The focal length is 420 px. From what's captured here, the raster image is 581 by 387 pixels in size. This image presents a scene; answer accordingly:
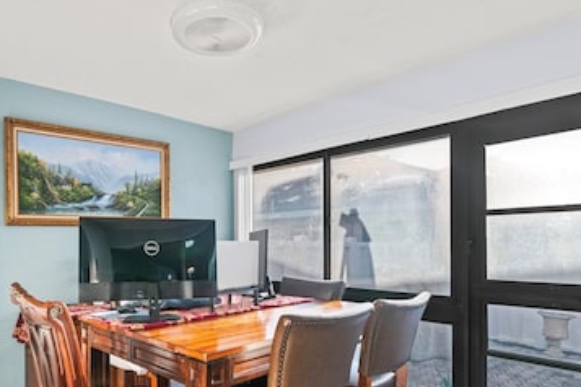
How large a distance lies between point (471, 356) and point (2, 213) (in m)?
3.44

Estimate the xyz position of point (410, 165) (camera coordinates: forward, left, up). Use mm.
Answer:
(3439, -862, 183)

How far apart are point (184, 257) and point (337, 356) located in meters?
0.90

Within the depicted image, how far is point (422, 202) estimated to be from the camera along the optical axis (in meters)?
3.34

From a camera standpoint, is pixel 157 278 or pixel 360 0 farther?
pixel 360 0

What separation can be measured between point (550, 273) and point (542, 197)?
0.46 metres

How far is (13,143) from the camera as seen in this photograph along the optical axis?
2813 millimetres

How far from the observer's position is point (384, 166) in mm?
3605

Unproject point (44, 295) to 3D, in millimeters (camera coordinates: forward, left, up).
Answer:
(2897, 1935, -792)

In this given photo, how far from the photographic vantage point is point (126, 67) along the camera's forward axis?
2.85 m

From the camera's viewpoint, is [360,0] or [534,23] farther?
[534,23]

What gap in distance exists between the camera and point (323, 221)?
3937 millimetres

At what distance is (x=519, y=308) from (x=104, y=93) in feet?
10.9

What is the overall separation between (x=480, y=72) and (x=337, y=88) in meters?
0.99

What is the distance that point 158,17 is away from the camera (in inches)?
90.4

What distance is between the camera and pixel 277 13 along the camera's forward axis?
7.84 feet

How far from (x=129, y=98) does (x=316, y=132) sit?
5.41 feet

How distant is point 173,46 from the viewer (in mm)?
2642

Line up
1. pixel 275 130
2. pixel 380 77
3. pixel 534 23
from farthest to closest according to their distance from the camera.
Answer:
1. pixel 275 130
2. pixel 380 77
3. pixel 534 23

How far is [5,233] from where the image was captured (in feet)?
8.97

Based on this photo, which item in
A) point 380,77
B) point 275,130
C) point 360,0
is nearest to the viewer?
point 360,0

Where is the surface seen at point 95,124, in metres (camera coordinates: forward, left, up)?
(3.36, 1.66, 0.58)

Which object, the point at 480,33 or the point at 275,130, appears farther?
the point at 275,130
